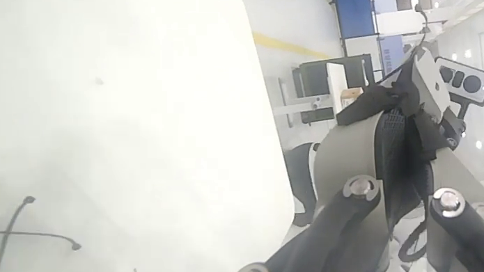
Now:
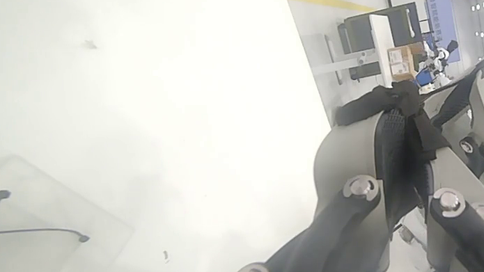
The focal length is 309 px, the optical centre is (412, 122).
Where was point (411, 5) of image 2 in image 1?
[367, 56]
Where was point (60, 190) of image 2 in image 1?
[62, 202]
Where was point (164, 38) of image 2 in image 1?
[155, 77]
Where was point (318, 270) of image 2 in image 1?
on the gripper
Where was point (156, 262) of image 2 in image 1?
out of view
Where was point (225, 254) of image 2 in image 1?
out of view
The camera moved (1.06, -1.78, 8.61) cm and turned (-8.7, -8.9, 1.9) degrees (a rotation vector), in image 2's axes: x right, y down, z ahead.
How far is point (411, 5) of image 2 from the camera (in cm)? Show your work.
In image 1: (367, 56)
Lens distortion: small
Corrected for the turn = (367, 56) rotated by (8.7, 8.9, -1.9) degrees = (411, 7)
Shift in y = 7 - 5 = 2 px, too small to triangulate
Depth ~ 326.9 cm
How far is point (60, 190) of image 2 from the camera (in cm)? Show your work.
In image 1: (62, 202)
Lens distortion: small
Corrected for the turn = (62, 202) rotated by (8.7, 8.9, -1.9) degrees = (164, 155)
Shift in x = 164 - 60 = 104 px
Pixels from centre = 164 - 412 = -248 px
Depth = (focal length * move right - pixels from centre * move ahead) / shift = (309 * 1.06 - (-248) * 8.61) / 104 = (327.54 - (-2135.28)) / 104 = 2462.82 / 104 = 23.7 cm
